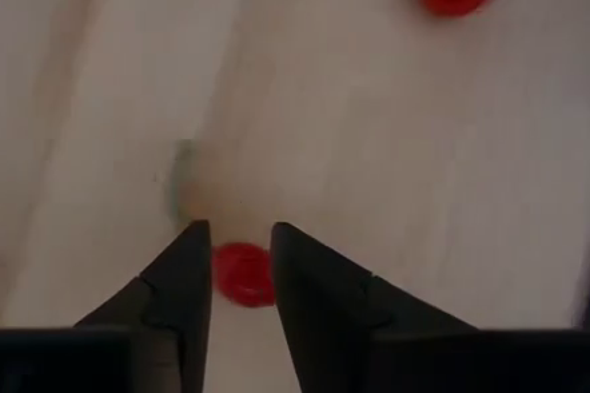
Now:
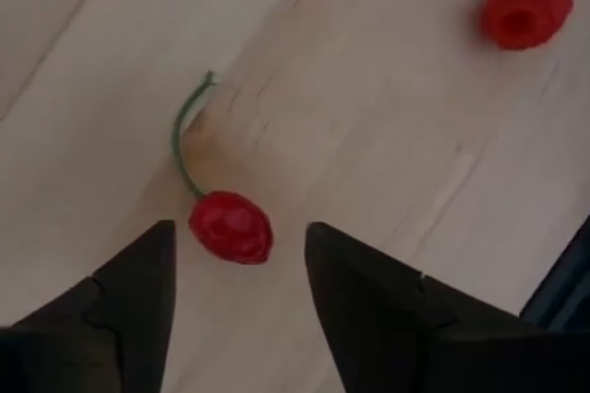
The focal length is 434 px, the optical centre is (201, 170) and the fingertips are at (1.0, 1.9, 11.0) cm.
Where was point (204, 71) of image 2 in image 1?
[182, 139]
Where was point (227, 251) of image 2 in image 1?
[245, 299]
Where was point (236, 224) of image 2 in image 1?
[244, 271]
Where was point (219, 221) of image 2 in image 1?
[229, 273]
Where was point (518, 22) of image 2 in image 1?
out of view
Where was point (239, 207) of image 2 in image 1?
[244, 257]
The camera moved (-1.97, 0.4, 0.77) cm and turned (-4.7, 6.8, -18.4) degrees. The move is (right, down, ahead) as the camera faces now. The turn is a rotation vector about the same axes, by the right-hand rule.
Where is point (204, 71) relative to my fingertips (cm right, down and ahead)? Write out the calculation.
Same point in image 1: (182, 139)
Lens distortion: small
Without the rotation = (182, 139) rotated by (4.7, -6.8, 18.4) degrees = (147, 90)
Shift in x = 147 - 204 = -57 px
Pixels from centre = 147 - 201 = -54 px
Depth = (focal length · move right - pixels from centre · move ahead) / shift = (434 · (-1.97) - (-54) · 0.77) / (-57) = (-854.98 - (-41.58)) / (-57) = -813.4 / (-57) = 14.3 cm
Right of the camera = (x - centre x) · depth / focal length = (204 - 201) · 14.3 / 434 = 0.1 cm
Down from the camera = (y - centre y) · depth / focal length = (71 - 170) · 14.3 / 434 = -3.3 cm
Offset = (right, down, depth) - fingertips = (0.1, -3.3, 14.3) - (1.0, 1.9, 11.0) = (-0.9, -5.2, 3.3) cm
Between the fingers? no
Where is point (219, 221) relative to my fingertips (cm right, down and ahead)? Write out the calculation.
Same point in image 1: (229, 273)
Lens distortion: small
Without the rotation = (229, 273) rotated by (4.7, -6.8, 18.4) degrees = (150, 232)
Shift in x = 150 - 219 = -69 px
Pixels from centre = 150 - 201 = -51 px
Depth = (focal length · move right - pixels from centre · move ahead) / shift = (434 · (-1.97) - (-51) · 0.77) / (-69) = (-854.98 - (-39.27)) / (-69) = -815.71 / (-69) = 11.8 cm
Right of the camera = (x - centre x) · depth / focal length = (219 - 201) · 11.8 / 434 = 0.5 cm
Down from the camera = (y - centre y) · depth / focal length = (221 - 170) · 11.8 / 434 = 1.4 cm
Offset = (right, down, depth) - fingertips = (0.5, 1.4, 11.8) - (1.0, 1.9, 11.0) = (-0.5, -0.5, 0.8) cm
Between the fingers? maybe
